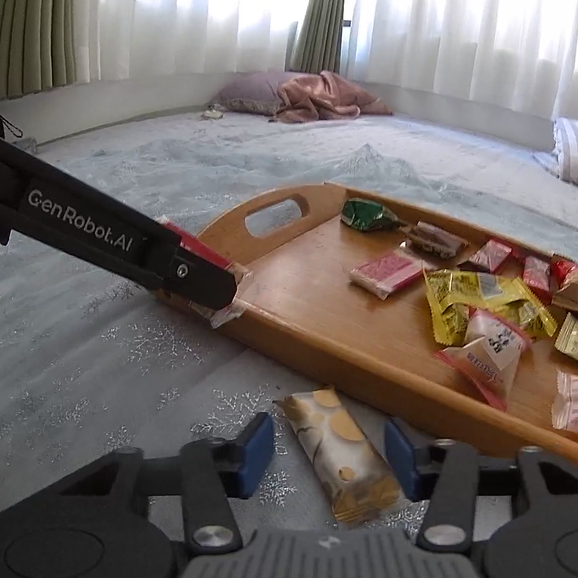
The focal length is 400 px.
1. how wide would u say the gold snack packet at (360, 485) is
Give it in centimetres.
It measures about 2.5 centimetres.
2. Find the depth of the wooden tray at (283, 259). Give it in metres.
That's 0.298 metres.
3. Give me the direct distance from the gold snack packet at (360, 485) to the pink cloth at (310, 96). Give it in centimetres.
Around 118.2 centimetres, point to point.
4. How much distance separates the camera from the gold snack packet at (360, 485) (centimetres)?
Around 14.1 centimetres.
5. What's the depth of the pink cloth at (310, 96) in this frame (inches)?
It's roughly 41.4 inches from the lens.
